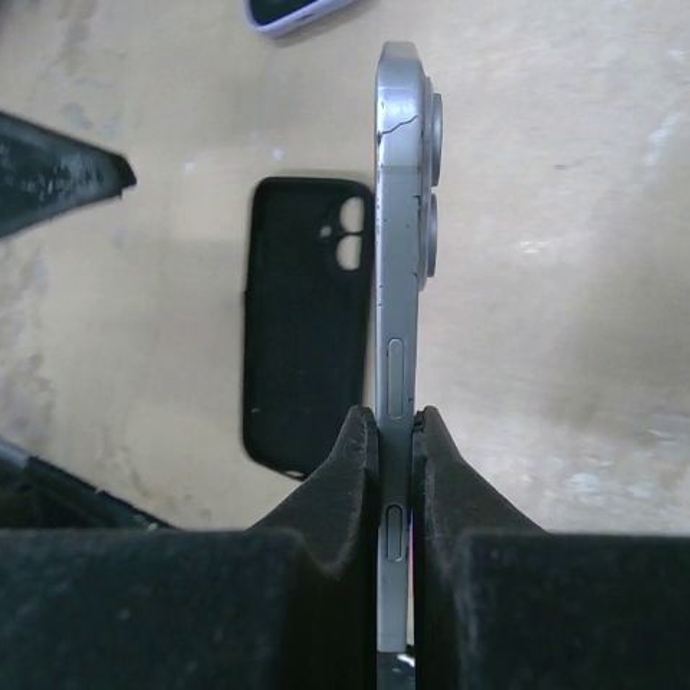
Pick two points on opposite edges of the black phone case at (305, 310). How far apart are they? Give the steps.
Real span ≈ 15.4 cm
Opposite edges: (292, 476), (317, 179)
Span in pixels = √((317 − 292)² + (476 − 179)²) = 298 px
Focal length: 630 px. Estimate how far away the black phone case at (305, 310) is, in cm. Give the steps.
Distance = focal length × real span ÷ span in pixels = 630 × 15.4 ÷ 298 = 32.6 cm
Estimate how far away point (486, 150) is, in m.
0.255
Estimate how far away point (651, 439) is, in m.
0.230
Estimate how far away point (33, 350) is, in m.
0.484
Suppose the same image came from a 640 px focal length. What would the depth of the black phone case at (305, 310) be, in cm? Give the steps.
Distance = focal length × real span ÷ span in pixels = 640 × 15.4 ÷ 298 = 33.1 cm
